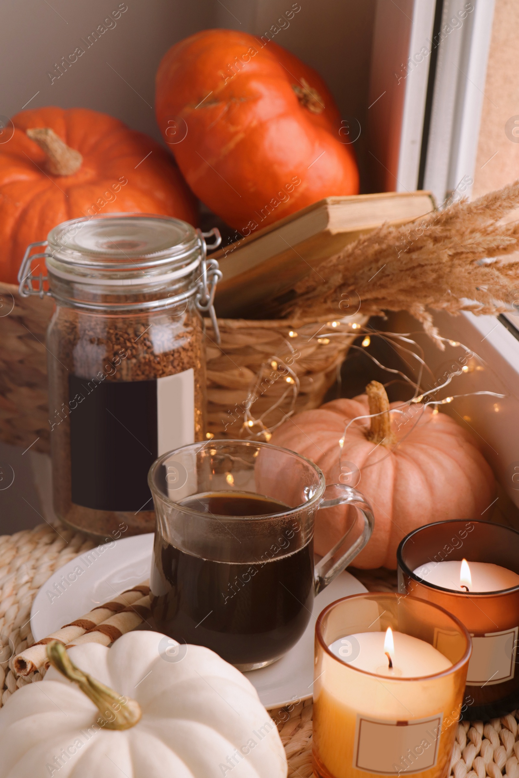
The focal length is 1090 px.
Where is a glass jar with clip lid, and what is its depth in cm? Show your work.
Pixel: (121, 358)
Endpoints: (105, 537), (133, 216)
Span in the image = sqrt((133 - 105)^2 + (537 - 216)^2) = 322 px
Real span: about 18.9 cm
Depth = focal length * real span / span in the image = 1090 * 18.9 / 322 = 64.0 cm
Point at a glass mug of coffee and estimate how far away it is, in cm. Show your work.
Pixel: (243, 546)
Endpoints: (224, 658), (260, 443)
Span in the image = sqrt((260 - 224)^2 + (658 - 443)^2) = 218 px
Real span: about 10.6 cm
Depth = focal length * real span / span in the image = 1090 * 10.6 / 218 = 53.0 cm
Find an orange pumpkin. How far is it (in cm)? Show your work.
Pixel: (391, 468)
Endpoints: (275, 431), (490, 501)
Span in the image = sqrt((490 - 275)^2 + (501 - 431)^2) = 226 px
Real span: about 12.9 cm
Depth = focal length * real span / span in the image = 1090 * 12.9 / 226 = 62.2 cm
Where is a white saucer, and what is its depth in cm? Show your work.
Pixel: (135, 570)
Endpoints: (51, 577), (313, 652)
Span in the image = sqrt((313 - 51)^2 + (652 - 577)^2) = 273 px
Real span: about 14.5 cm
Depth = focal length * real span / span in the image = 1090 * 14.5 / 273 = 57.9 cm
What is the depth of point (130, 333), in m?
0.63
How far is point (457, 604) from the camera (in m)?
0.51
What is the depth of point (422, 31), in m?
0.73
